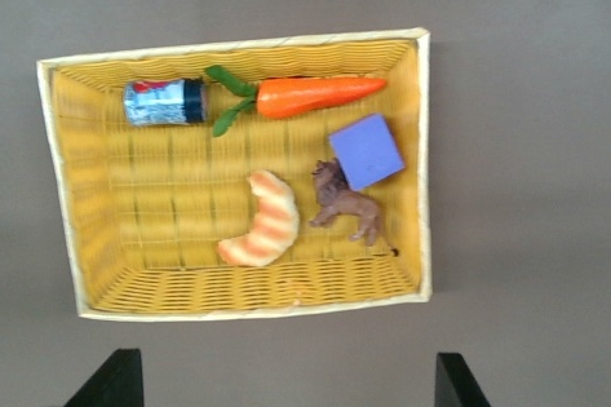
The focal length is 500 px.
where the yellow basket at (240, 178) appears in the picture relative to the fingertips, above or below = Above.
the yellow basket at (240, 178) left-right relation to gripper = Left.
